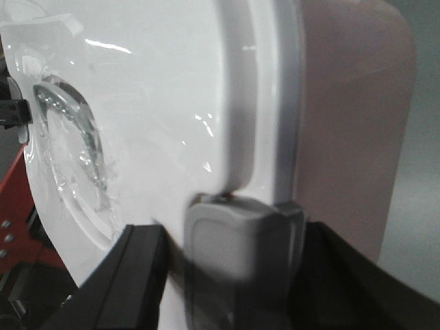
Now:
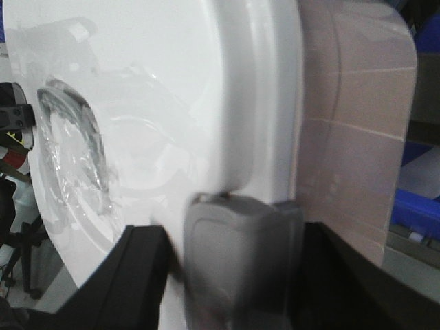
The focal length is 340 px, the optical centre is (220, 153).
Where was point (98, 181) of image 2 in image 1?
[96, 178]
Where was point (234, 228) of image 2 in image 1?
[234, 229]
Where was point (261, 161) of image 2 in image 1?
[264, 162]
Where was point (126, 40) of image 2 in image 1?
[125, 36]
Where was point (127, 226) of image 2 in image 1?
[127, 225]
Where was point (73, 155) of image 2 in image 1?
[70, 151]
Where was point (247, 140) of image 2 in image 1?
[250, 141]
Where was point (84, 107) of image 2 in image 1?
[81, 104]
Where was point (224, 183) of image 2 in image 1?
[224, 185]
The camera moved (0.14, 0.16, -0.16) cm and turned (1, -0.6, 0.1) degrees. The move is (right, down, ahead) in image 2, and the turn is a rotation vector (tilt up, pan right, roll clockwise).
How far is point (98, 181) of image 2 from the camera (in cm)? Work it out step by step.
Same point in image 1: (96, 178)
Lens distortion: small
With the camera's turn undone = (96, 178) rotated by (-1, 0.6, -0.1) degrees = (100, 184)
Parallax in y = 184 - 181 = 3 px, too small to triangulate
Depth ≈ 15.8 cm
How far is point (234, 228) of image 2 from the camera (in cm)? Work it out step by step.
Same point in image 1: (234, 229)
Lens distortion: small
With the camera's turn undone = (234, 229) rotated by (-1, 0.6, -0.1) degrees = (238, 235)
Parallax in y = 235 - 228 = 7 px, too small to triangulate
Depth ≈ 8.2 cm
